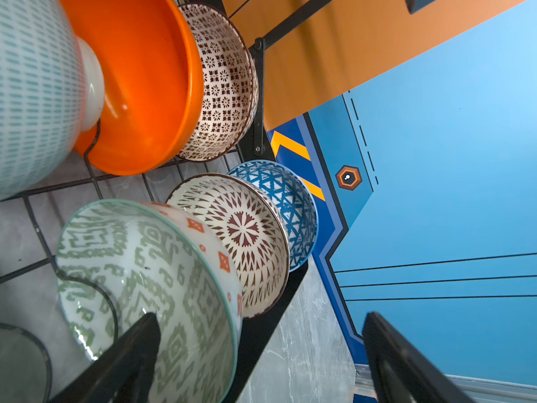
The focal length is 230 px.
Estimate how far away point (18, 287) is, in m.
0.13
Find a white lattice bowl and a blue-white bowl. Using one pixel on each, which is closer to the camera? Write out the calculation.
White lattice bowl: at (229, 102), depth ≈ 20.7 cm
Blue-white bowl: at (270, 175), depth ≈ 22.9 cm
Compare the depths: 20.7 < 22.9
Answer: white lattice bowl
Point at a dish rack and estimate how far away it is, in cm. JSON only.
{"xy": [256, 135], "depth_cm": 27.9}
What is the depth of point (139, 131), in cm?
18.2
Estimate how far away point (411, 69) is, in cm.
33.1
